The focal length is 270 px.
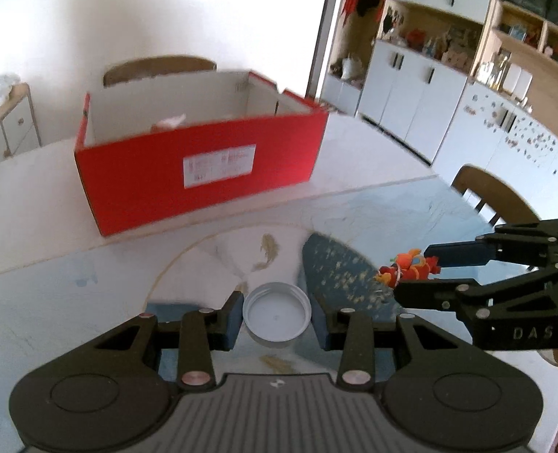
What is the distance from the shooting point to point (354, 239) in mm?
309

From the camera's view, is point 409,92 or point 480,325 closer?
point 480,325

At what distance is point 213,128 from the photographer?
9.33 inches

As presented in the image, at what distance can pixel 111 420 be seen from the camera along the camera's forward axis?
0.123 ft

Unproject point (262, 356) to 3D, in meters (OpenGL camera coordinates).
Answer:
(-0.013, -0.101, -0.196)

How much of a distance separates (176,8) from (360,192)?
990 millimetres

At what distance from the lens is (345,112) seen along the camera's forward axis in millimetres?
2651

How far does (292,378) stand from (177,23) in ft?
3.801

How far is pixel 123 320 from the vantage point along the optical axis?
194mm

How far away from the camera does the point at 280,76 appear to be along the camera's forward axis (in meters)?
1.151

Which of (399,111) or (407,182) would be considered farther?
(399,111)

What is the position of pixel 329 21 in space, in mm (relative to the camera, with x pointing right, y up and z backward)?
(548, 2202, -2278)

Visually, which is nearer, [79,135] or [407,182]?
[79,135]

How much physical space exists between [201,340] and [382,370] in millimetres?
183

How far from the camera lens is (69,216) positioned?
0.855 ft

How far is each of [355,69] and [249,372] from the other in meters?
3.028

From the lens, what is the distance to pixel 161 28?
76.2 cm

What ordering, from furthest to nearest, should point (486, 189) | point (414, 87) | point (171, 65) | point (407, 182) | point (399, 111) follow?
point (399, 111) > point (414, 87) > point (171, 65) > point (486, 189) > point (407, 182)

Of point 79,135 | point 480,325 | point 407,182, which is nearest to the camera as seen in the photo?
point 480,325

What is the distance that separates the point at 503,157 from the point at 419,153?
767 millimetres

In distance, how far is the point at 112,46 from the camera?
714 mm

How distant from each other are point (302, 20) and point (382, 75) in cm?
144.6

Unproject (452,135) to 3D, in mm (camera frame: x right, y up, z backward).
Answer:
(1300, 689, -1672)
